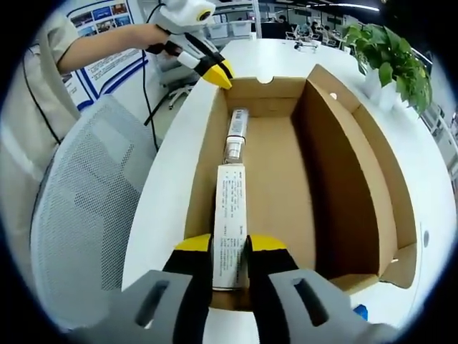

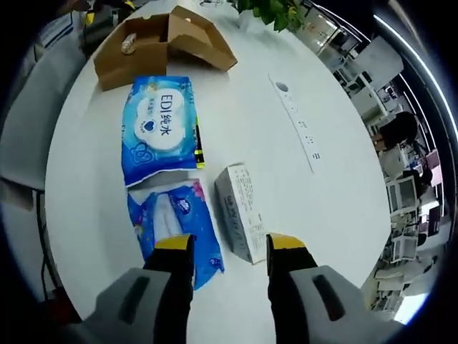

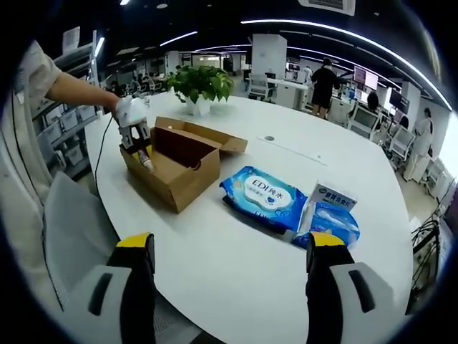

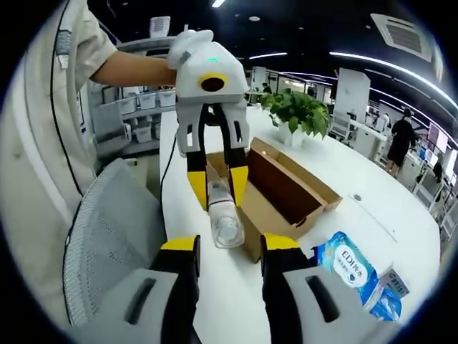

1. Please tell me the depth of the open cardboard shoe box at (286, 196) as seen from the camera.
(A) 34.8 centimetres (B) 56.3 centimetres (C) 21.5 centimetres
(A)
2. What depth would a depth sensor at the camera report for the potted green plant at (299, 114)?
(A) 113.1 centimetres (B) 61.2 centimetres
(B)
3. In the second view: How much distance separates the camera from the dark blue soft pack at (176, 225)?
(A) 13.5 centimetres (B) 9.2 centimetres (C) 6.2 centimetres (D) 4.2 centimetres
(A)
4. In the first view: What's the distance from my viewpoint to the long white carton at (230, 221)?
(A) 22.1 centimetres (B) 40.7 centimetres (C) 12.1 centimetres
(C)
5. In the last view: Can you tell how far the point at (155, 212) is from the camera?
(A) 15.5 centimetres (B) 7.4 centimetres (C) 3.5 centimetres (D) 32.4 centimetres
(D)
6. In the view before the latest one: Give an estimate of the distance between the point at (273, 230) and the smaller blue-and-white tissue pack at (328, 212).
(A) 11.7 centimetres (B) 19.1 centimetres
(A)
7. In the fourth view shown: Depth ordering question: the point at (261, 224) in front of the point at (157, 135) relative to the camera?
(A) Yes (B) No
(A)
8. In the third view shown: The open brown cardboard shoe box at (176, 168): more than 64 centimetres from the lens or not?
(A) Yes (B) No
(B)
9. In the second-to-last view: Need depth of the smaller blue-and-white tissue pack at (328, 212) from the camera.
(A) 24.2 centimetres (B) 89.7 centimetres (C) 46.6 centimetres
(A)
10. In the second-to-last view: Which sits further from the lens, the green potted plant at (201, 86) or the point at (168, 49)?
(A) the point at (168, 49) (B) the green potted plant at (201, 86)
(A)
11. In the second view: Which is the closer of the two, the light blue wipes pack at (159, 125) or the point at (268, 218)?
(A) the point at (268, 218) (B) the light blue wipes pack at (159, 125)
(B)
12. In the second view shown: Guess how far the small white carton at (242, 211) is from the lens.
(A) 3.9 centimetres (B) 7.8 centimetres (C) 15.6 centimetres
(C)
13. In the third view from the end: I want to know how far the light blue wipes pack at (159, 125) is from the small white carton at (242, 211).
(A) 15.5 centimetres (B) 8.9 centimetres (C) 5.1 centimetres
(A)
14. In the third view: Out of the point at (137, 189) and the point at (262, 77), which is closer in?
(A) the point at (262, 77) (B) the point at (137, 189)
(B)
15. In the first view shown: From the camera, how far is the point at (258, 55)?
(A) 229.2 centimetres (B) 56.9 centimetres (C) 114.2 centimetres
(B)
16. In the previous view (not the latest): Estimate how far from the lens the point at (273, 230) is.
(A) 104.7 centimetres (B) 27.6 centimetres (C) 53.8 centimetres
(B)
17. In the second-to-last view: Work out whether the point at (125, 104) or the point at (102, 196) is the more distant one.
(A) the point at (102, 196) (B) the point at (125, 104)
(A)
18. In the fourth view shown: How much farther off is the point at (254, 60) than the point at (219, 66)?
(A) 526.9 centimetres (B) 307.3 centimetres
(A)
